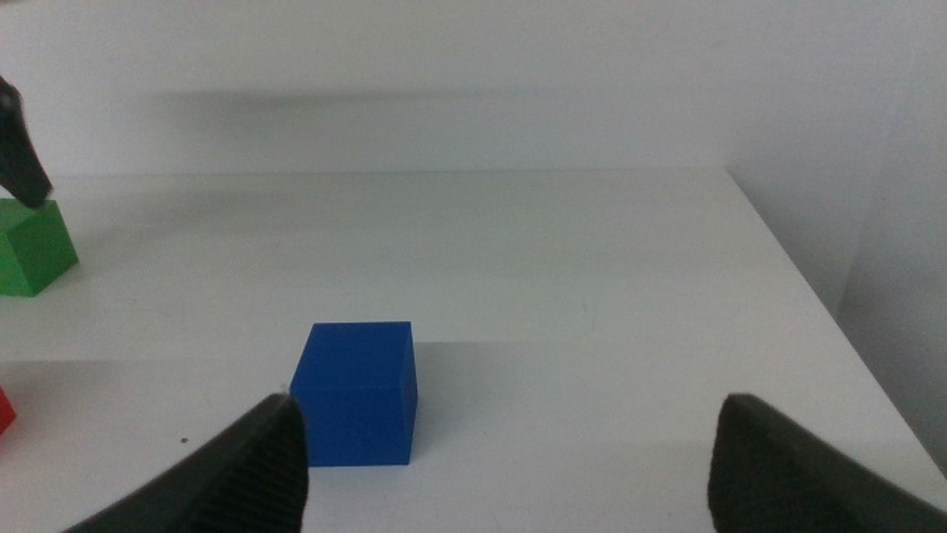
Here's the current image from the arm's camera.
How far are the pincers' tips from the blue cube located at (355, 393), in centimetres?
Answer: 17.9cm
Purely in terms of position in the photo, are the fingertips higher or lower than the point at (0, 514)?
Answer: higher
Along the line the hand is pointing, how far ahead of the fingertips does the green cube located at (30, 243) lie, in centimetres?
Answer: 32.4cm
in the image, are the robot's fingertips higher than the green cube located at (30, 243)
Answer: no
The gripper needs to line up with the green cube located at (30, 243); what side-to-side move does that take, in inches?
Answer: left: 12.0in
